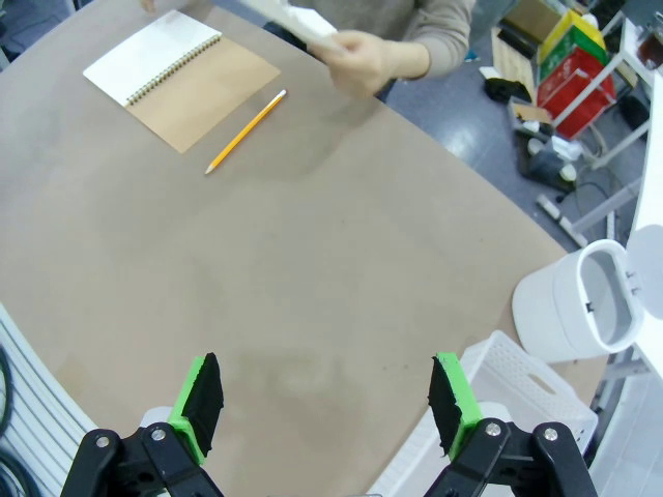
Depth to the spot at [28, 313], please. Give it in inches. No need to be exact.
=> approx. 14 inches
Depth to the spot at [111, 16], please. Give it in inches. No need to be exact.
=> approx. 21 inches
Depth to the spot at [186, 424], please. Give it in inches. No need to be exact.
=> approx. 4 inches
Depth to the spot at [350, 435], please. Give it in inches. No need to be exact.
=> approx. 16 inches
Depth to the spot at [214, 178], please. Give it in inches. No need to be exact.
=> approx. 18 inches
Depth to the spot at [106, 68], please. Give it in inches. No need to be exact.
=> approx. 19 inches
